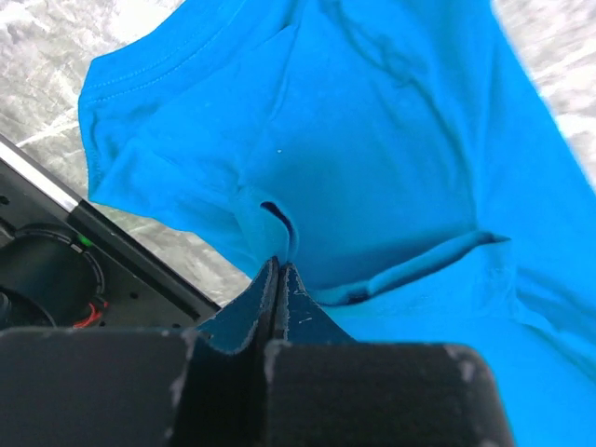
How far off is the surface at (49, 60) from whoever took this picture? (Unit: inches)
approx. 7.8 inches
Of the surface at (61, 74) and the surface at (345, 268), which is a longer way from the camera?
the surface at (345, 268)
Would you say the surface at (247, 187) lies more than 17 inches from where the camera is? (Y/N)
N
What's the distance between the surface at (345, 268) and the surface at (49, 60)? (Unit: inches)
approx. 8.5 inches
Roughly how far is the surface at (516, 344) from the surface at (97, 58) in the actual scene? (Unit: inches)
approx. 14.1 inches
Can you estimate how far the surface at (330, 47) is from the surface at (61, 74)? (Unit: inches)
approx. 5.9 inches
